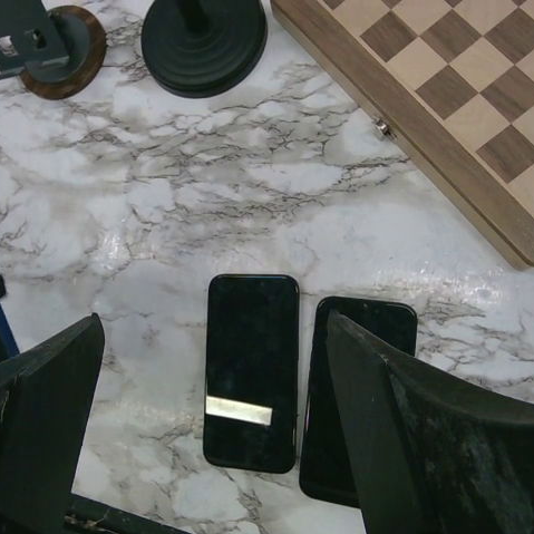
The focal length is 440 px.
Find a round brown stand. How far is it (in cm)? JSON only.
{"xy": [80, 28], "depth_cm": 40.6}
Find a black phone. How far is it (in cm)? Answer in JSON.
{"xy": [326, 479], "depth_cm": 31.1}
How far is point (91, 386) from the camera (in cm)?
13.9
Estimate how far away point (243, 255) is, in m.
0.35
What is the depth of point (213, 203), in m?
0.36
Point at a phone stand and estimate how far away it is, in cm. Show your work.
Position in the image: (202, 45)
Edge pixels: (142, 49), (263, 49)
Apparent size = 263 - 142 = 121 px
True size ≈ 10.8 cm
Depth = focal length · true size / apparent size = 440 · 10.8 / 121 = 39.3 cm
